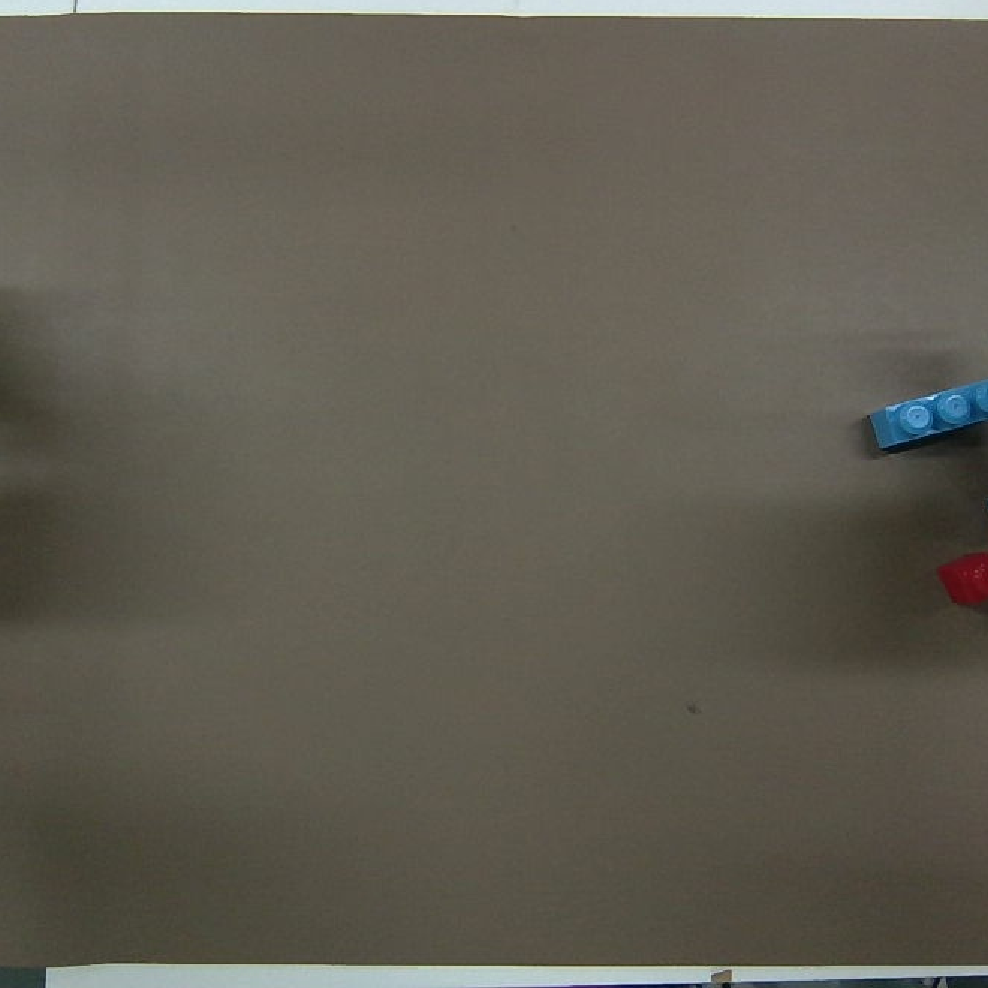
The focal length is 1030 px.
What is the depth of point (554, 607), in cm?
84.4
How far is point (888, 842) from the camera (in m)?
0.820
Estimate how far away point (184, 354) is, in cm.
87.3
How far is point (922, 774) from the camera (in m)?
0.826
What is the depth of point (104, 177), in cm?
88.5
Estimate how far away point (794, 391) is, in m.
0.864
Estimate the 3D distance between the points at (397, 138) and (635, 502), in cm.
37.5
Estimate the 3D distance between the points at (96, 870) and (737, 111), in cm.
82.4
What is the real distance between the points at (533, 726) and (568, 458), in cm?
22.1
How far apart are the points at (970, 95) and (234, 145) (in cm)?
64.0
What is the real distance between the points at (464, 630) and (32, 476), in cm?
38.0
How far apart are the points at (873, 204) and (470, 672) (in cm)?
52.5
